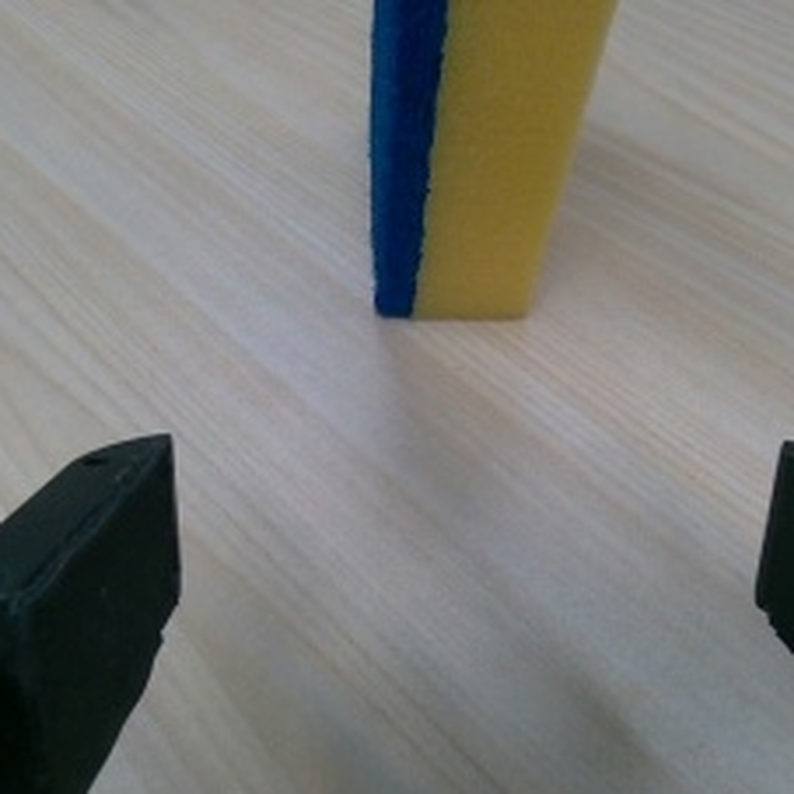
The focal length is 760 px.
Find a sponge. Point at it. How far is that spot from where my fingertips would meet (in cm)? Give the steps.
Where the fingertips would meet: at (454, 463), depth ≈ 11.2 cm
Sponge: at (484, 61), depth ≈ 11.7 cm
Forward = object depth - fingertip depth = 11.7 - 11.2 = 0.5 cm
Right of the fingertips ≈ 0.5 cm
Down from the fingertips ≈ -6.2 cm
Total distance = sqrt(forward^2 + right^2 + down^2) = sqrt(0.5^2 + 0.5^2 + (-6.2)^2) = 6.2 cm
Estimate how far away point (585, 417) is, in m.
0.16
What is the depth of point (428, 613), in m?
0.13
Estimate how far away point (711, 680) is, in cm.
12.9
